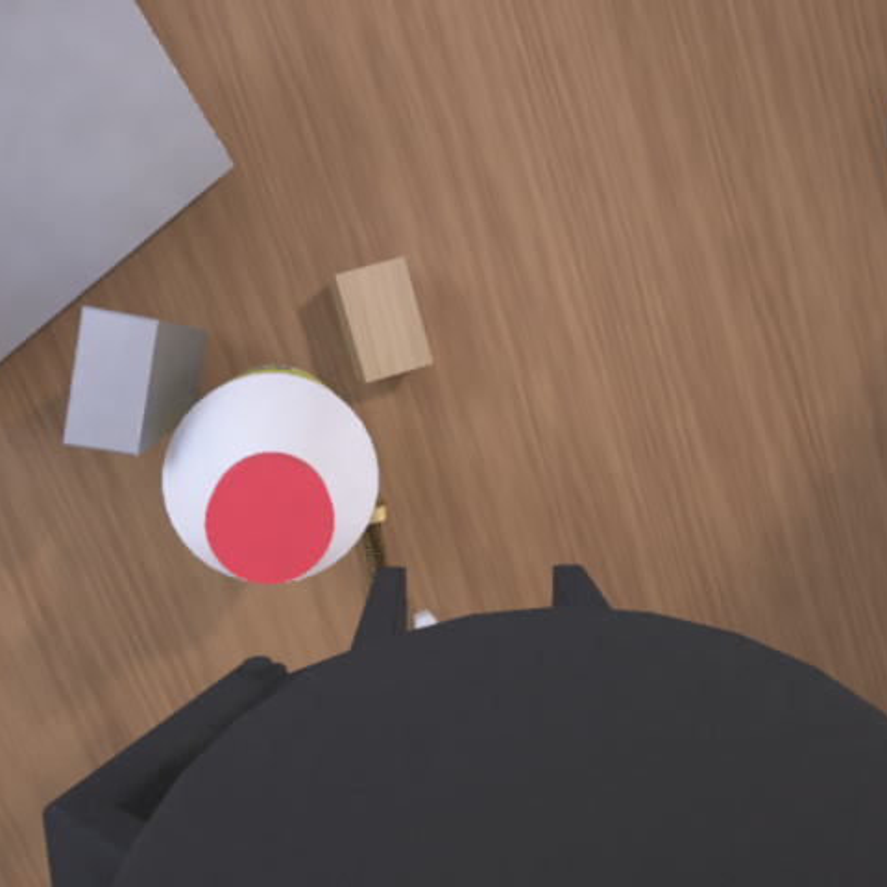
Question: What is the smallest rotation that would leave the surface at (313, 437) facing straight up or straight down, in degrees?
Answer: 62 deg

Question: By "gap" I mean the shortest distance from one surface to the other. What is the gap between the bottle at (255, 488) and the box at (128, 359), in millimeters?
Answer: 5 mm

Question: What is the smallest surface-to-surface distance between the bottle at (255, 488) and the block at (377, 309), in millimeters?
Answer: 14 mm

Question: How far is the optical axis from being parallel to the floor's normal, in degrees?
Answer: 14 deg

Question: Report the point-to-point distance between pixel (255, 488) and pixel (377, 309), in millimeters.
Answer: 158 mm

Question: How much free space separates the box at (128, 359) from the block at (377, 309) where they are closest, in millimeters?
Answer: 59 mm

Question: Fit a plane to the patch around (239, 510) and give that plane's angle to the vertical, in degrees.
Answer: 90 deg

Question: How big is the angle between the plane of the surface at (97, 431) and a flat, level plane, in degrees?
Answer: 0 deg

